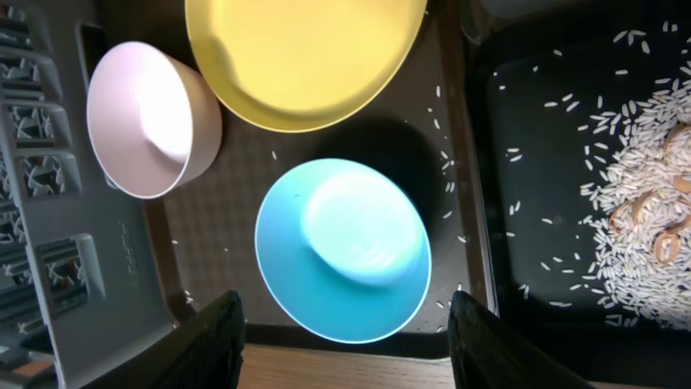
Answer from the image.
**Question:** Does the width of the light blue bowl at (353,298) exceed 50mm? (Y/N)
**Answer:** Y

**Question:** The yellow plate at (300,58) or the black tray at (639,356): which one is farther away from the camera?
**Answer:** The yellow plate, it's more distant.

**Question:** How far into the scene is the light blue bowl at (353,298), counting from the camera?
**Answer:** I'd say 10.0in.

